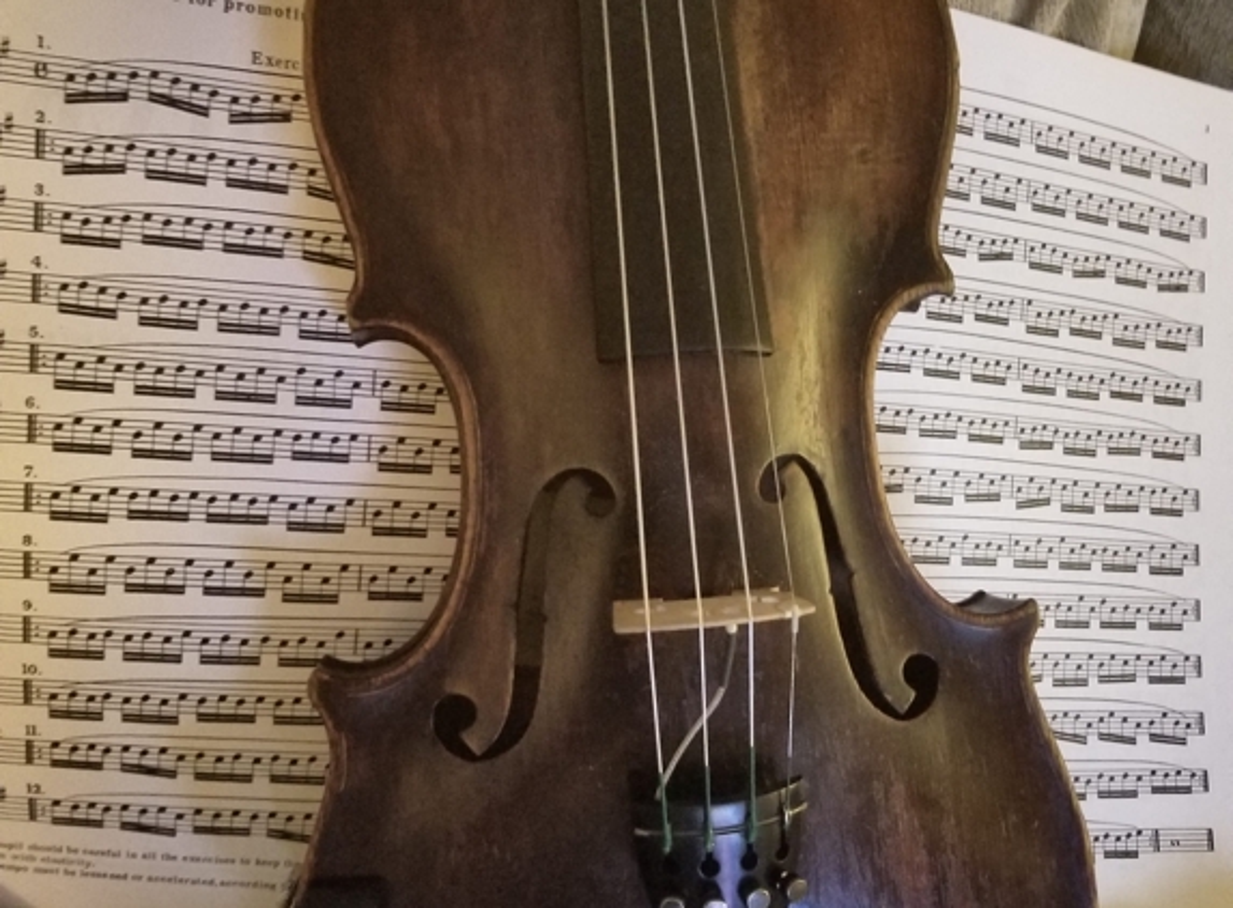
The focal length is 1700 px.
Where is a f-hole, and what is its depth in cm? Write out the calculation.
Location: (523, 629)
Edges: (470, 762), (584, 472)
Size in the image = sqrt((584 - 470)^2 + (762 - 472)^2) = 312 px
Physical size: about 6.7 cm
Depth = focal length * physical size / size in the image = 1700 * 6.7 / 312 = 36.5 cm
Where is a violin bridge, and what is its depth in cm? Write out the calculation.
Location: (709, 612)
Edges: (614, 618), (814, 605)
Size in the image = sqrt((814 - 614)^2 + (618 - 605)^2) = 200 px
Physical size: about 4.2 cm
Depth = focal length * physical size / size in the image = 1700 * 4.2 / 200 = 35.7 cm
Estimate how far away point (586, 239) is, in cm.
37.8
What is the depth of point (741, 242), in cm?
38.3
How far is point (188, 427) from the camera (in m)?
0.430
